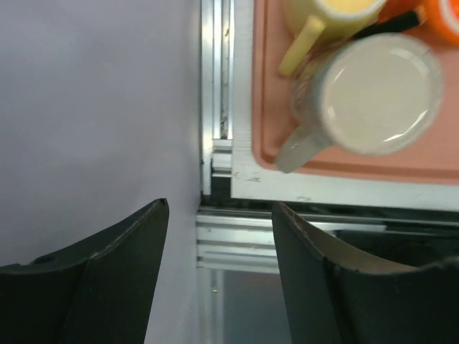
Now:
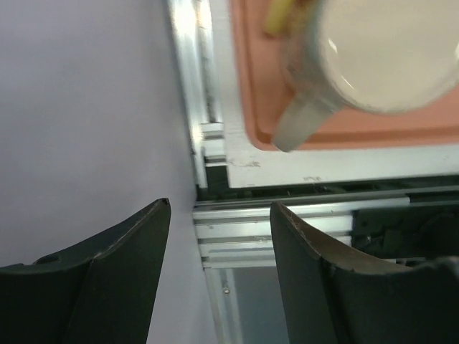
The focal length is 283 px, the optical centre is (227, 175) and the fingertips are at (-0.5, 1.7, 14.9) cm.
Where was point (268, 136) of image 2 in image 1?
[271, 157]
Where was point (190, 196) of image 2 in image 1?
[195, 201]
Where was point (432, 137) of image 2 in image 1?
[406, 176]
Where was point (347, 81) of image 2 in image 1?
[338, 126]
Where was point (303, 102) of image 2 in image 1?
[304, 134]
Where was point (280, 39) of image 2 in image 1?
[291, 81]
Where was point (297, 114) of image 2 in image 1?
[298, 144]
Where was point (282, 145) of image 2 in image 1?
[282, 167]
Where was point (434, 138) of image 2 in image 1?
[408, 177]
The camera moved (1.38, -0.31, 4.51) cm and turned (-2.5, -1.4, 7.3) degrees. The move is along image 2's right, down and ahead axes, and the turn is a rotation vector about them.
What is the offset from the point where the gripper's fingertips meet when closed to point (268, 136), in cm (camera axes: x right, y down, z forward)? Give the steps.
In image 1: (271, 157)
Lens distortion: small
With the camera's turn undone = (271, 157) rotated by (2.5, 1.4, -7.3) degrees = (275, 139)
Shift in x = 275 - 268 = 7 px, too small to triangulate
Estimated depth ≈ 29.9 cm
Right of the camera = (x - centre x) · depth / focal length = (268 - 227) · 29.9 / 283 = 4.3 cm
Down from the camera = (y - centre y) · depth / focal length = (136 - 175) · 29.9 / 283 = -4.1 cm
Offset = (right, down, depth) - fingertips = (4.3, -4.1, 29.9) - (-0.5, 1.7, 14.9) = (4.8, -5.8, 15.0) cm
Would closing now pinch that exact spot? no
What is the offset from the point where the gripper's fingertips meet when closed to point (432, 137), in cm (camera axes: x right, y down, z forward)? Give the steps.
In image 1: (406, 176)
Lens distortion: small
With the camera's turn undone = (406, 176) rotated by (2.5, 1.4, -7.3) degrees = (414, 140)
Shift in x = 414 - 432 = -18 px
Pixels from centre = 414 - 227 = 187 px
Depth = (focal length · move right - pixels from centre · move ahead) / shift = (283 · 1.38 - 187 · 4.51) / (-18) = (390.54 - 843.37) / (-18) = -452.83 / (-18) = 25.2 cm
Right of the camera ≈ 18.5 cm
Down from the camera ≈ -3.4 cm
Offset = (right, down, depth) - fingertips = (18.5, -3.4, 25.2) - (-0.5, 1.7, 14.9) = (19.0, -5.1, 10.3) cm
Would closing now pinch that exact spot? no
